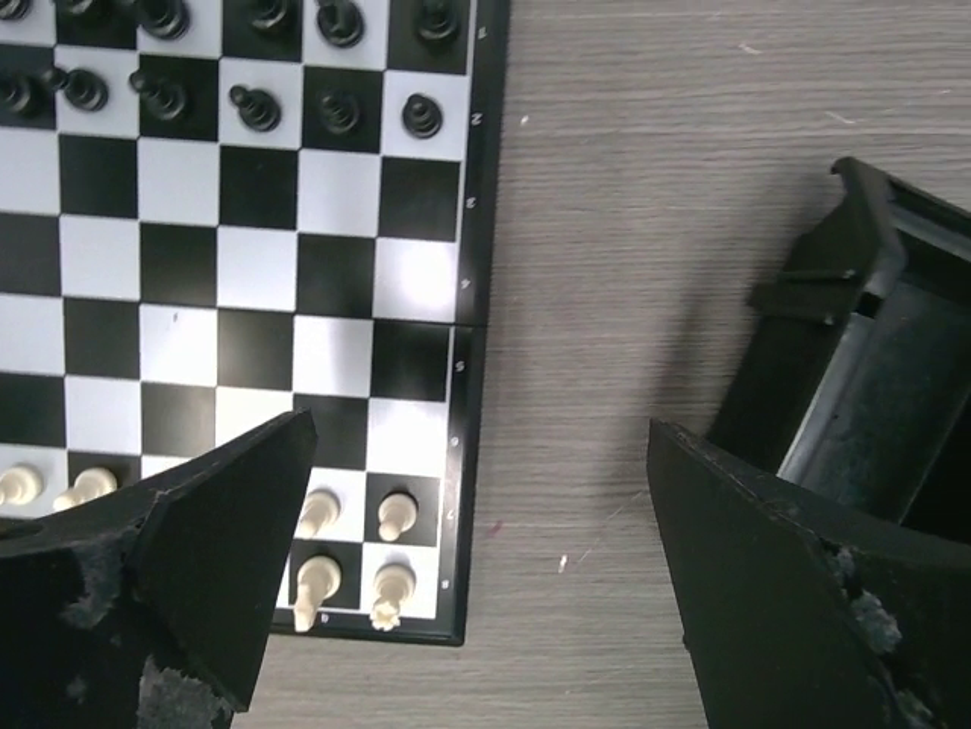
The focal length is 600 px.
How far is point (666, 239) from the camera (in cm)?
25.1
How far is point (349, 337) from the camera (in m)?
0.24
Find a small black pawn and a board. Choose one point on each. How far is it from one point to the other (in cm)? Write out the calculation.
Small black pawn: pixel (258, 107), depth ≈ 21.9 cm
Board: pixel (210, 274), depth ≈ 23.6 cm
Difference across the image ≈ 6.5 cm
Depth difference = 23.6 − 21.9 = 1.7 cm
Total distance = √(difference across the image² + depth difference²) = √(6.5² + 1.7²) = 6.7 cm
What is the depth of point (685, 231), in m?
0.25
